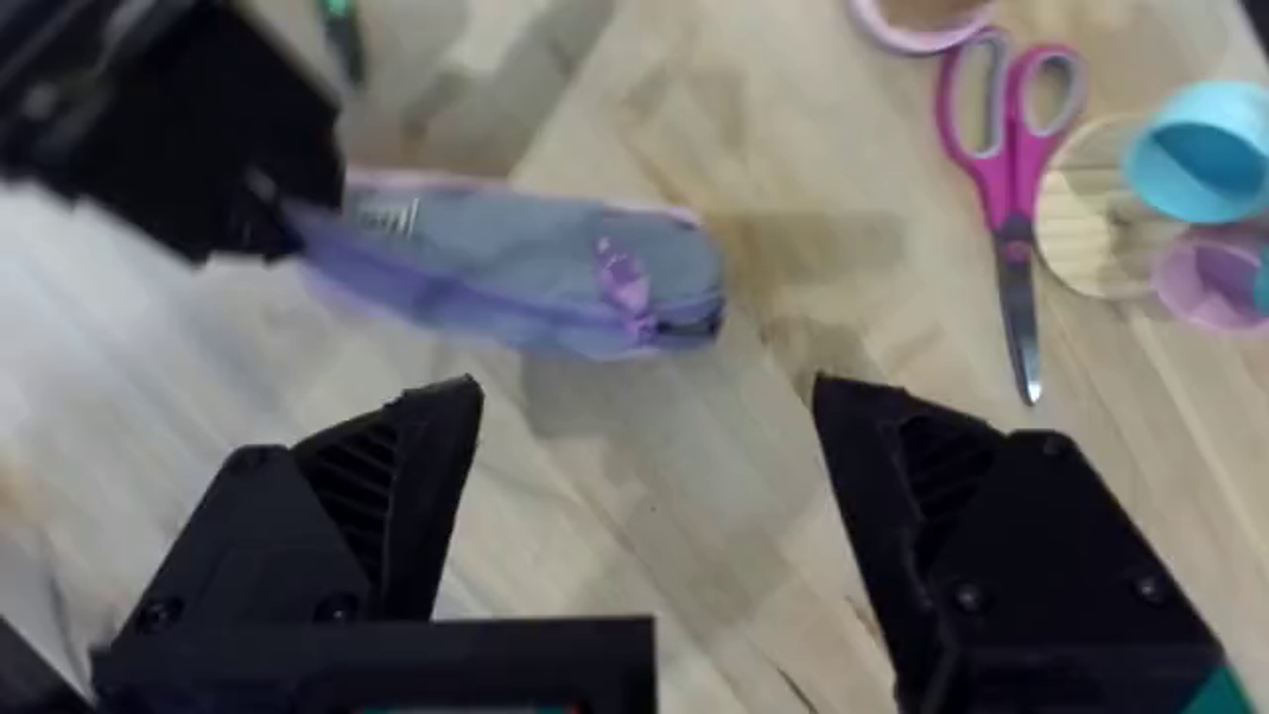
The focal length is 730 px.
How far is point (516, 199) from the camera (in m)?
0.339
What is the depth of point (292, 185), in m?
0.291
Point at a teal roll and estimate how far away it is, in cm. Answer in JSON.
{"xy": [1204, 167], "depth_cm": 32.3}
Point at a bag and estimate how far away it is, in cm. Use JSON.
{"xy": [496, 268], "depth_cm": 29.9}
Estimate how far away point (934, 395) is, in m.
0.424
